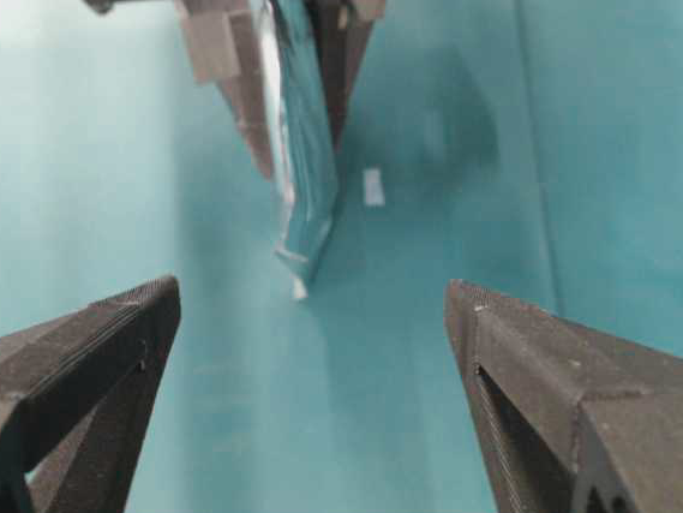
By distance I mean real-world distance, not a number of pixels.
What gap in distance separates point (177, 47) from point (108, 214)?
0.095 meters

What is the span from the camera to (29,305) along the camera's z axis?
374 millimetres

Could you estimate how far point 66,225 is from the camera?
0.383 m

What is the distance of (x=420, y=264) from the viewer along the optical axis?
396 mm

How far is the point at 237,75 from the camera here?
0.313 metres

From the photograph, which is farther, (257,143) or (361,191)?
(361,191)

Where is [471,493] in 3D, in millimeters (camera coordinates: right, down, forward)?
(62, 114, 376)

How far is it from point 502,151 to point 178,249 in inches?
6.88

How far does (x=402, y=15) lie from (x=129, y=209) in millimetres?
178

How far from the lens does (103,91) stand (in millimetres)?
398

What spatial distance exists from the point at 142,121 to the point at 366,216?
12.4 cm

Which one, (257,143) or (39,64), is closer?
(257,143)

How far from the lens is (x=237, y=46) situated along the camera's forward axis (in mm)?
309

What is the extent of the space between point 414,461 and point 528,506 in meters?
0.264

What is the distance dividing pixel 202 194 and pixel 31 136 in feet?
0.297

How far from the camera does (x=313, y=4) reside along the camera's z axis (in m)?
0.303

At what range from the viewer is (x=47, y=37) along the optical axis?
15.79 inches

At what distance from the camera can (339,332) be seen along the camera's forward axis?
15.18 inches

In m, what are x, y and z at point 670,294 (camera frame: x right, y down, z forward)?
(0.169, 0.020, 0.405)

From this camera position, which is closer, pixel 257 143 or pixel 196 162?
pixel 257 143

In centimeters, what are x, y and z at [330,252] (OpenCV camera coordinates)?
(-0.5, -0.2, 39.3)
